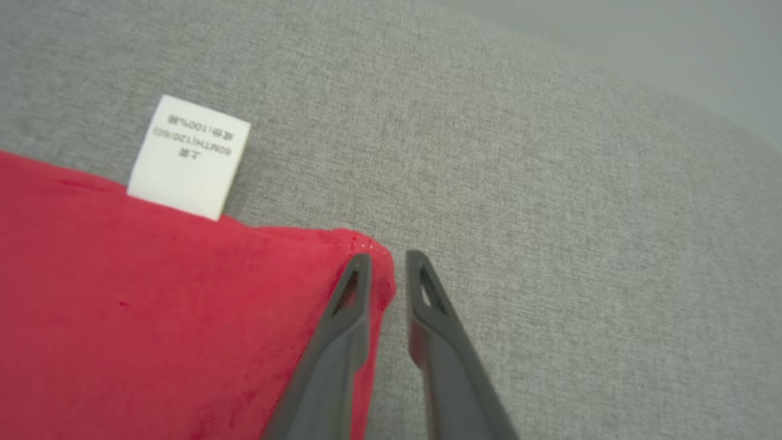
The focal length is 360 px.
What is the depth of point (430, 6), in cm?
19.4
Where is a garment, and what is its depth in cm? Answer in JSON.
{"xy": [115, 314], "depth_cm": 9.3}
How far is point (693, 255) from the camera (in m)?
0.164
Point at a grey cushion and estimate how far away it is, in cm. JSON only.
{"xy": [618, 225], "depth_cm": 15.9}
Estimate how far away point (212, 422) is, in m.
0.089
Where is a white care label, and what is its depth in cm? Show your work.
Location: (192, 147)
Edge pixels: (171, 207), (205, 108)
Size in pixels = √((205 - 171)² + (207 - 108)²) = 105 px
True size ≈ 3.1 cm
Depth = focal length · true size / size in pixels = 360 · 3.1 / 105 = 10.6 cm
